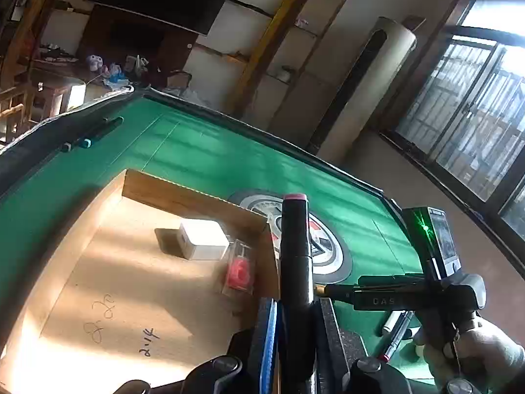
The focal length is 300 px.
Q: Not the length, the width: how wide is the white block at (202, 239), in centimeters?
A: About 6.0 centimeters.
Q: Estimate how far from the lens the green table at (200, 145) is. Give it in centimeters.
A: About 60.0 centimeters.
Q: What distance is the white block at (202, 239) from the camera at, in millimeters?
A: About 321 millimeters.
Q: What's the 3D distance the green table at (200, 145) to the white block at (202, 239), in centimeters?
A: About 35.0 centimeters.
